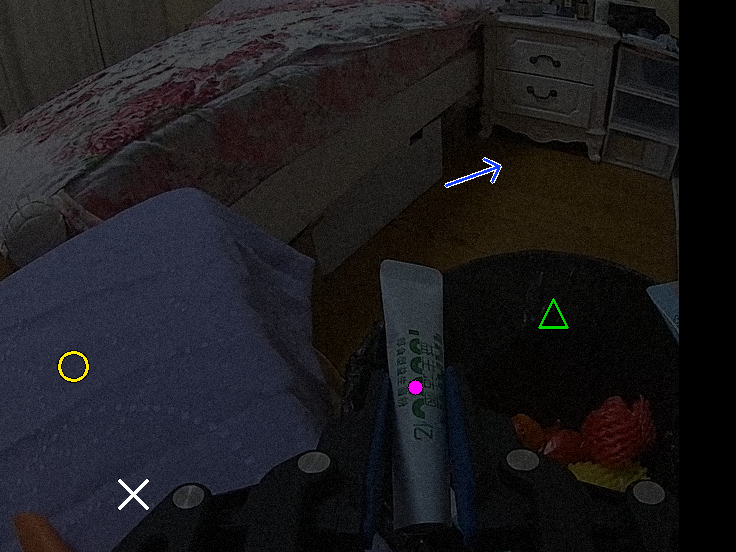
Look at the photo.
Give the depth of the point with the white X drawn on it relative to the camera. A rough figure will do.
134 millimeters
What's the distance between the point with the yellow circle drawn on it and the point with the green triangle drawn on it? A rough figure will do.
326 millimeters
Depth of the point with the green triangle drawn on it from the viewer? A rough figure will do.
284 millimeters
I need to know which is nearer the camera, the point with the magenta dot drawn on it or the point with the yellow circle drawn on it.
The point with the magenta dot drawn on it
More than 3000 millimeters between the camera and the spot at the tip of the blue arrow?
No
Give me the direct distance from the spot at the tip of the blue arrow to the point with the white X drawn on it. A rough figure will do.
1564 millimeters
